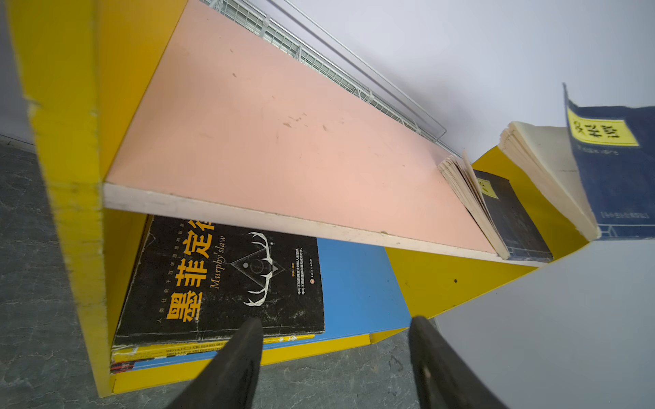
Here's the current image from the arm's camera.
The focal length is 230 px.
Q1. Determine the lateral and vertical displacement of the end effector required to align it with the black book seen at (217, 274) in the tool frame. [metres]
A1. left by 0.125m; down by 0.096m

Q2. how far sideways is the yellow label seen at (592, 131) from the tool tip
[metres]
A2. right by 0.264m

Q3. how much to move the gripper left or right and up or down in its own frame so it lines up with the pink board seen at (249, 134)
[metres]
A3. left by 0.044m; up by 0.062m

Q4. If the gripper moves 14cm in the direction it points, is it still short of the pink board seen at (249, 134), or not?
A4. no

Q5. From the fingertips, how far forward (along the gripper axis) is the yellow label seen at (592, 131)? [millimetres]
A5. about 170mm

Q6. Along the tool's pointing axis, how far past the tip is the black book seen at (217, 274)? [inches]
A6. about 5.3in

